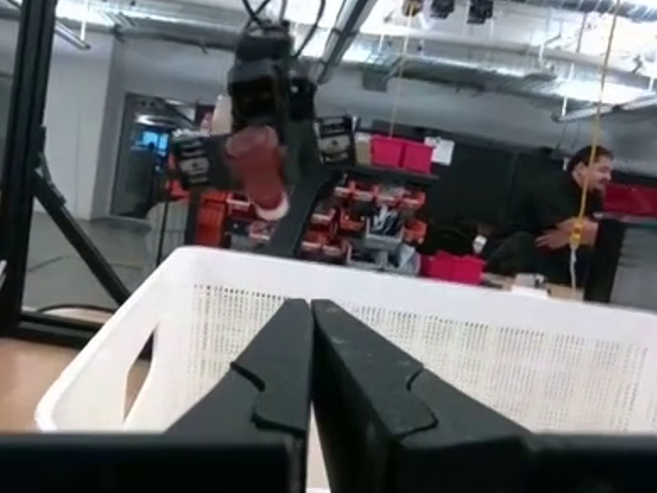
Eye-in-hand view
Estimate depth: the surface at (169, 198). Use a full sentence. The camera sees the surface at (169, 198) at a depth of 2.50 m.
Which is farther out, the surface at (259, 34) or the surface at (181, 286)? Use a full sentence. Out of the surface at (259, 34) and the surface at (181, 286), the one further from the camera is the surface at (259, 34).
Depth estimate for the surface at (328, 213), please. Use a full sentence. In camera coordinates, the surface at (328, 213) has a depth of 2.20 m.
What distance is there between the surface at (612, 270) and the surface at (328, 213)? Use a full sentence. Measured point to point, the surface at (612, 270) and the surface at (328, 213) are 1.14 m apart.
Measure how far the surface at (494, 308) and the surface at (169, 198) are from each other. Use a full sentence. distance from the surface at (494, 308) to the surface at (169, 198) is roughly 2.28 m
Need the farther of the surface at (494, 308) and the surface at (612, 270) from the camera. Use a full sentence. As for the surface at (494, 308) and the surface at (612, 270), the farther away is the surface at (612, 270).
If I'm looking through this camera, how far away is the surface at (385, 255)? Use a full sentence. Looking through the camera, the surface at (385, 255) is about 2.23 m away.
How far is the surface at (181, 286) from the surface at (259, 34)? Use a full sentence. The 3D distance between the surface at (181, 286) and the surface at (259, 34) comes to 0.33 m.
